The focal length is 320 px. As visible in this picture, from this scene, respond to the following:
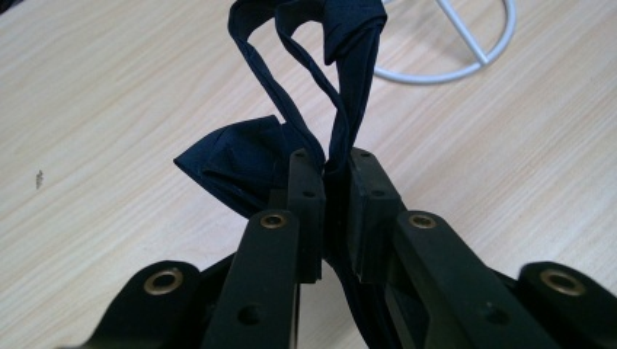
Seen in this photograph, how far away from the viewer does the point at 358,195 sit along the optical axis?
85 mm

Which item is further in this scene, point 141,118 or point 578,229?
point 141,118

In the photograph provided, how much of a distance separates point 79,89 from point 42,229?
124mm

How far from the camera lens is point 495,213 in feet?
0.628

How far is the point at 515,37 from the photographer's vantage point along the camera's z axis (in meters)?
0.233

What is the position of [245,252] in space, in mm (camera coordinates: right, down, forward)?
(-13, 16, 66)

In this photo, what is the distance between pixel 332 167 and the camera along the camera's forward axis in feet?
0.343

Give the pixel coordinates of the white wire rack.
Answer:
[466, 50]

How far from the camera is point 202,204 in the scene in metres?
0.221

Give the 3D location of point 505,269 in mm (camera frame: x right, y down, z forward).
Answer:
(113, 54, 180)

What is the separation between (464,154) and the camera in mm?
207

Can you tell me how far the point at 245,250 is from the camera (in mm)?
66

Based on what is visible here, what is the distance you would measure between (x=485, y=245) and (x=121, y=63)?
0.322 metres

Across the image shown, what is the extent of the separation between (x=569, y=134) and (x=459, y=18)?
0.352 ft

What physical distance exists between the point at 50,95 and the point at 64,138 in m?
0.054

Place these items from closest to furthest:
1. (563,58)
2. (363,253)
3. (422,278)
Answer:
(422,278) < (363,253) < (563,58)

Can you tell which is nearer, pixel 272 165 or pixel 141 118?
pixel 272 165

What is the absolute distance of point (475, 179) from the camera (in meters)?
0.200
